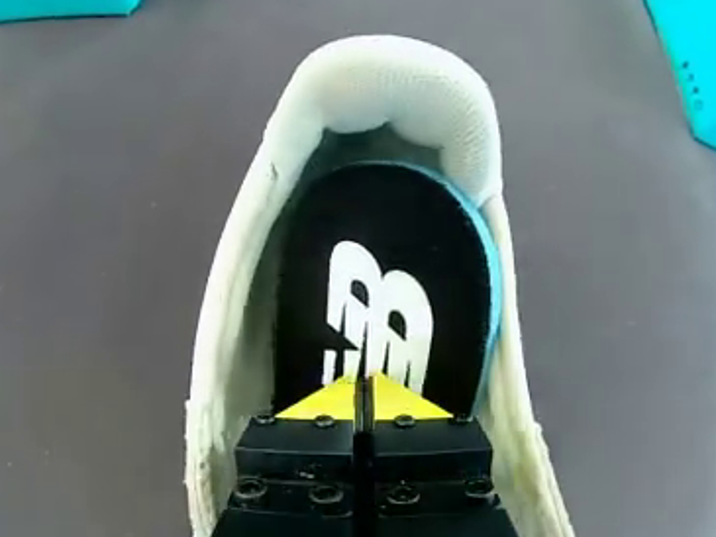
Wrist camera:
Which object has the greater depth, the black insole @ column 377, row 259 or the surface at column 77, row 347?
the surface at column 77, row 347

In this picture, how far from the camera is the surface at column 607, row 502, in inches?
7.0 inches

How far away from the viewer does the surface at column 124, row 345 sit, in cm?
16.0 centimetres

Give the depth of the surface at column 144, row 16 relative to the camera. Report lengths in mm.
188 millimetres

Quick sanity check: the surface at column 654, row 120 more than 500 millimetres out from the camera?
no

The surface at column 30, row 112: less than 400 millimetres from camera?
yes

